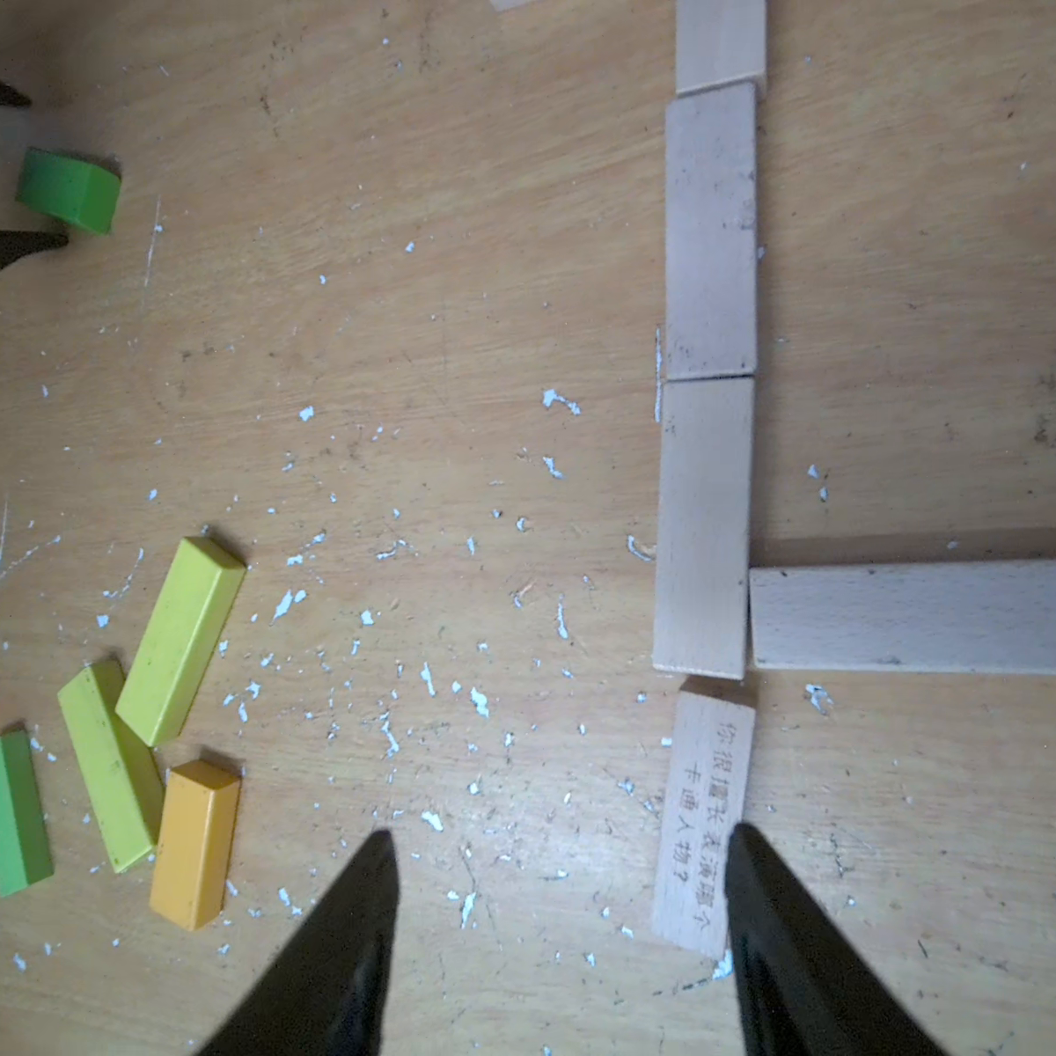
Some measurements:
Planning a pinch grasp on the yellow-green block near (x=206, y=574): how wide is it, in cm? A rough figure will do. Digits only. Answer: 3
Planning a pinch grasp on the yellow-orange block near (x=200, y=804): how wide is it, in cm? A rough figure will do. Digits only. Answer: 3
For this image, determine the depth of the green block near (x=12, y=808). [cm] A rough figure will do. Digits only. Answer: 31
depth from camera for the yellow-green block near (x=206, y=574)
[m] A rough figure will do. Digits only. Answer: 0.26
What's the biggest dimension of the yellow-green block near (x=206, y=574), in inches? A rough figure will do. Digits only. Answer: 4
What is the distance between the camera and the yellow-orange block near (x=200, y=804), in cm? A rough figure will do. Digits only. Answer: 26
